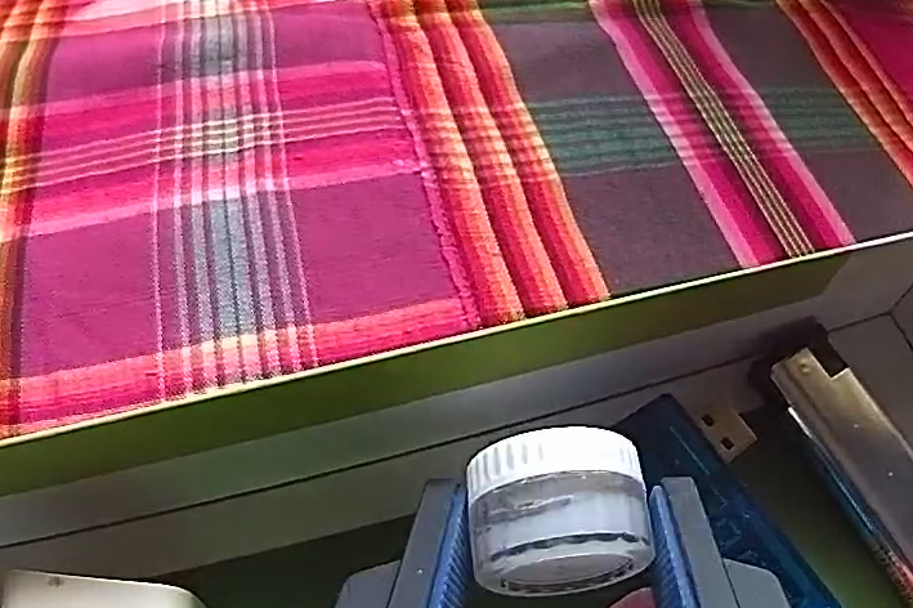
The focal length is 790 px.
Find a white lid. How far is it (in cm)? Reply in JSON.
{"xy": [529, 455], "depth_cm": 11.2}
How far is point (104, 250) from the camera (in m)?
0.158
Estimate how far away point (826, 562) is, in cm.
14.8
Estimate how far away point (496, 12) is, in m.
0.236
